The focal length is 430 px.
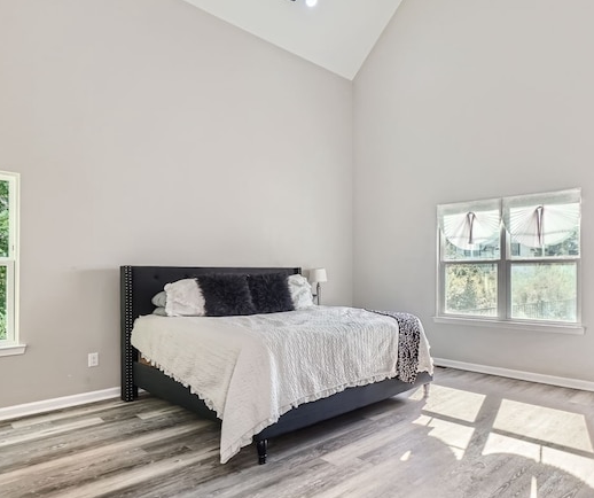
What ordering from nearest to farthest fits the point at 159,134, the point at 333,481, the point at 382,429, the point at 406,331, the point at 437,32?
the point at 333,481 < the point at 382,429 < the point at 406,331 < the point at 159,134 < the point at 437,32

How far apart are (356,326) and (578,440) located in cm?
166

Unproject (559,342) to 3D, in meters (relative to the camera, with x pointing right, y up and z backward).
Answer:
(2.65, -0.95, -4.20)

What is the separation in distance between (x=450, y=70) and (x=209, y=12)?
9.21 ft

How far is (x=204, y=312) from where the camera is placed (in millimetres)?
3711

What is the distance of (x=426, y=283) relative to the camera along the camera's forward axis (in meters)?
5.24

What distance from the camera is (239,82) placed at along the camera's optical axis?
488cm

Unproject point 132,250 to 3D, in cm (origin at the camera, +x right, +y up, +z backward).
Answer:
(-152, -2, -399)

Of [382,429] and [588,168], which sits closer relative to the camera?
[382,429]

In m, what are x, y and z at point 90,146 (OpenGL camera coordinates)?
(-1.79, 0.88, -3.77)

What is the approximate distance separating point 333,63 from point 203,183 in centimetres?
266

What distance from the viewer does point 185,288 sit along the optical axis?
3.81 metres

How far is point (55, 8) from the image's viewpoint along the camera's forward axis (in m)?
3.62

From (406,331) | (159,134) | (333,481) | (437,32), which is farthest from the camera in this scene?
(437,32)

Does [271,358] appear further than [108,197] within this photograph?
No

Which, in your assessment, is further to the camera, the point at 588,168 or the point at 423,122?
the point at 423,122

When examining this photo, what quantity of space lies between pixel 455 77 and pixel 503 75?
0.57 metres

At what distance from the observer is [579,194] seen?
411 cm

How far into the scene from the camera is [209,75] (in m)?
4.61

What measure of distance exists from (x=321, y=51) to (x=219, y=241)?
2.88 metres

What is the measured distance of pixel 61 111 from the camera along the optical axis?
3623 mm

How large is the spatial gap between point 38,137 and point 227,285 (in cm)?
193

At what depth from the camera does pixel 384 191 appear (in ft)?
18.9
